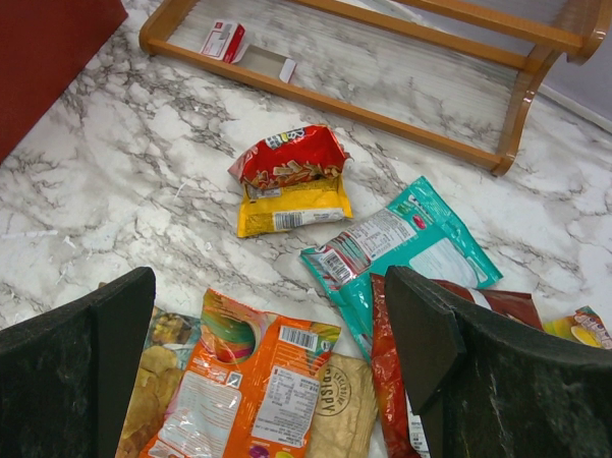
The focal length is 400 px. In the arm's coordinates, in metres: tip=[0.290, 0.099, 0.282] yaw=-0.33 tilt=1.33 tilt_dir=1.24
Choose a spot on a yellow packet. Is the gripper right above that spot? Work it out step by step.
Yellow packet: pixel (284, 209)
Going straight down, the gripper lands at: (278, 357)
Error right in the image ≈ 0.007 m
Error up in the image ≈ 0.152 m
Image right, in the arm's axes = (cos(yaw), sin(yaw)) = (cos(-0.33), sin(-0.33)) = (0.946, -0.324)
Image up, in the arm's axes = (-sin(yaw), cos(yaw)) = (0.324, 0.946)
Move = error right * image right + error up * image up = 0.007 * (0.946, -0.324) + 0.152 * (0.324, 0.946) = (0.056, 0.142) m
Target = tip + move = (0.290, 0.099) + (0.056, 0.142) = (0.346, 0.241) m
Distance to move = sqrt(0.056^2 + 0.142^2) = 0.153 m
Lined up (within 0.02 m)? 0.153 >= 0.02, so no
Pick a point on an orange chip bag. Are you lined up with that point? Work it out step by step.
Orange chip bag: pixel (241, 407)
Going straight down, the gripper lands at: (278, 357)
Error right in the image ≈ -0.030 m
Error up in the image ≈ -0.041 m
Image right, in the arm's axes = (cos(yaw), sin(yaw)) = (cos(-0.33), sin(-0.33)) = (0.946, -0.324)
Image up, in the arm's axes = (-sin(yaw), cos(yaw)) = (0.324, 0.946)
Move = error right * image right + error up * image up = -0.030 * (0.946, -0.324) + (-0.041) * (0.324, 0.946) = (-0.042, -0.029) m
Target = tip + move = (0.290, 0.099) + (-0.042, -0.029) = (0.248, 0.070) m
Distance to move = sqrt((-0.042)^2 + (-0.029)^2) = 0.051 m
Lined up (within 0.02 m)? 0.051 >= 0.02, so no
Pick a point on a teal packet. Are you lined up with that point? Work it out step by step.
Teal packet: pixel (419, 234)
Going straight down, the gripper lands at: (278, 357)
Error right in the image ≈ 0.145 m
Error up in the image ≈ 0.119 m
Image right, in the arm's axes = (cos(yaw), sin(yaw)) = (cos(-0.33), sin(-0.33)) = (0.946, -0.324)
Image up, in the arm's axes = (-sin(yaw), cos(yaw)) = (0.324, 0.946)
Move = error right * image right + error up * image up = 0.145 * (0.946, -0.324) + 0.119 * (0.324, 0.946) = (0.176, 0.066) m
Target = tip + move = (0.290, 0.099) + (0.176, 0.066) = (0.466, 0.165) m
Distance to move = sqrt(0.176^2 + 0.066^2) = 0.188 m
Lined up (within 0.02 m)? 0.188 >= 0.02, so no
